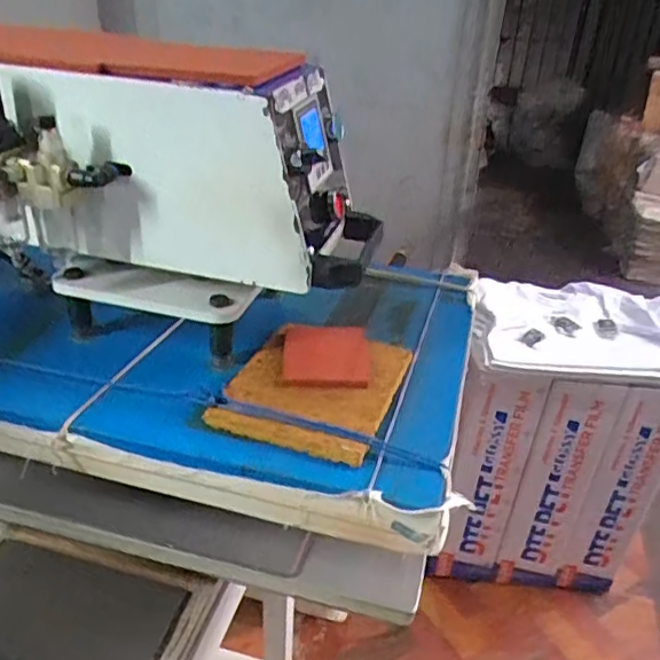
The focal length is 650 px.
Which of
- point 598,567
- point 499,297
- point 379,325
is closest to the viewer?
point 379,325

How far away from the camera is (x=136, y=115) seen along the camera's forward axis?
0.53 meters

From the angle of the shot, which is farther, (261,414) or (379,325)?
(379,325)

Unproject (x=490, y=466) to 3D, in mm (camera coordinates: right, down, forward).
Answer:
(382, 325, 1536)

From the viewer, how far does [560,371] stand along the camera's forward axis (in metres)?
1.36

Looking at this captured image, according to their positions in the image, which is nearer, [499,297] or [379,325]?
[379,325]

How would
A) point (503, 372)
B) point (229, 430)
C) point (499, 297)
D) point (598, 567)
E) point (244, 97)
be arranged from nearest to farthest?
point (244, 97) → point (229, 430) → point (503, 372) → point (499, 297) → point (598, 567)

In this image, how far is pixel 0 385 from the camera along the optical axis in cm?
60.2

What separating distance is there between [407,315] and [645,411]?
0.91m

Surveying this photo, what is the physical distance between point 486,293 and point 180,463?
3.560 feet

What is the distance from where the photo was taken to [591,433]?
1.45 m

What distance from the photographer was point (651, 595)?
172.9 cm

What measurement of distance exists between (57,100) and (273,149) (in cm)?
19.2

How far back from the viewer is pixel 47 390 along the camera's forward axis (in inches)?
23.52

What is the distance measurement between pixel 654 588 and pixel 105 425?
5.604ft

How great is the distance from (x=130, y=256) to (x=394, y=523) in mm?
335

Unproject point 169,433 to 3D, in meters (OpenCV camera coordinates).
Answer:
(-0.137, 0.088, 0.552)

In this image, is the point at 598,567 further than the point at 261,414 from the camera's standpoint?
Yes

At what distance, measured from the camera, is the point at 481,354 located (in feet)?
4.43

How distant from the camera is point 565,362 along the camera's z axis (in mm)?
1371

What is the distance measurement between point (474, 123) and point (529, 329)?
0.55 m

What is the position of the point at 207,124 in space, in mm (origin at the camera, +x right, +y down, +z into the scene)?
(-96, -162, 509)

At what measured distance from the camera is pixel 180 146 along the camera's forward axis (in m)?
0.53
